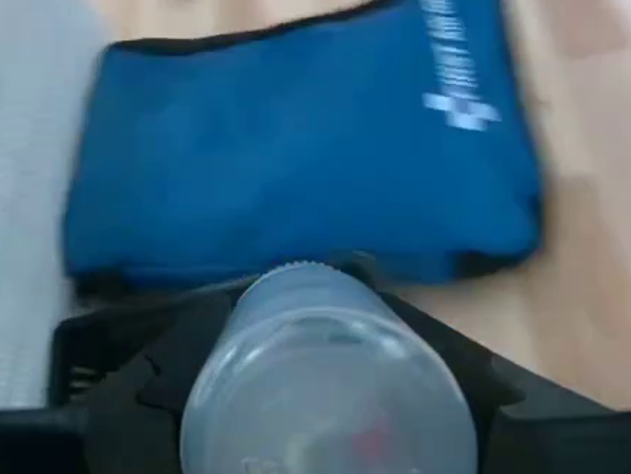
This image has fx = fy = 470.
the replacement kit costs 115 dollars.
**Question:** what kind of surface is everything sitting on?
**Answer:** a light wood-look surface

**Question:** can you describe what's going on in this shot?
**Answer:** a translucent cylindrical container is close to the camera at the bottom, with dark gripper-like parts on both sides of it. behind it lies a blue zippered pouch with a white cross and white lettering, on a light wood-look surface. there's also a pale grey area along the left edge.

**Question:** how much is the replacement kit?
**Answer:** it costs 115 dollars.

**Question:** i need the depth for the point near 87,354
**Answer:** about 8.7 inches

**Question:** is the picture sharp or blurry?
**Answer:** it's pretty blurry, especially toward the edges and on the printed text.

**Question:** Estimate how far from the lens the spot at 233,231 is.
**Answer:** about 8.1 inches

